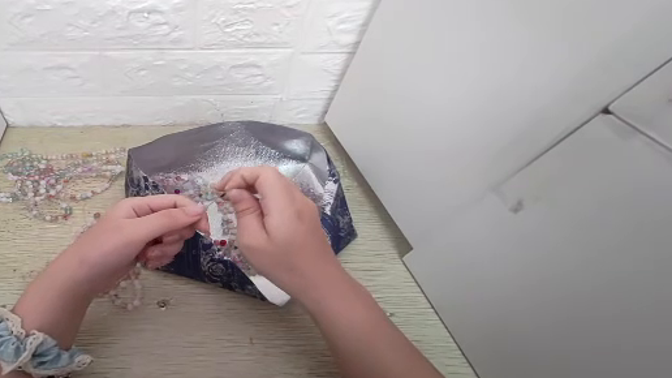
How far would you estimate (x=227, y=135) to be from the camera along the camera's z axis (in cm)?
42.0

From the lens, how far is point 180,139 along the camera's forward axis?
0.391 metres

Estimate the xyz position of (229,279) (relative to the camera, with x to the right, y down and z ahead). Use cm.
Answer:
(-8.1, 9.7, 33.6)

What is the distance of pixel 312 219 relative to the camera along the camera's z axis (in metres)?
0.283

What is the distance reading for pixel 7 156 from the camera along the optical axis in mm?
358

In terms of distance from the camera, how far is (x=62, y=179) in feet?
1.195

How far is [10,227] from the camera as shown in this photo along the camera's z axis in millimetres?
316

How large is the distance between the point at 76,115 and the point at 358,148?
320 mm

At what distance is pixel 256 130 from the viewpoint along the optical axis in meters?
0.433

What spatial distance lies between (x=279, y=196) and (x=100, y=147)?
0.888 feet

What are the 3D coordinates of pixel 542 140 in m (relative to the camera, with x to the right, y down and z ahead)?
(0.107, -0.038, 0.290)

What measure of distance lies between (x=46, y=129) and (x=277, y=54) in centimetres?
29.2

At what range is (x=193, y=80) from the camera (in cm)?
41.8

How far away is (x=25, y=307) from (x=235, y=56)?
348mm

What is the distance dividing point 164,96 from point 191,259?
24.4 centimetres

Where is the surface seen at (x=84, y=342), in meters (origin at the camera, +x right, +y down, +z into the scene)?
(-0.178, 0.155, 0.280)

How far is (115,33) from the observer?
13.11 inches

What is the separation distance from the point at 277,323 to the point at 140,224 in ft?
0.554
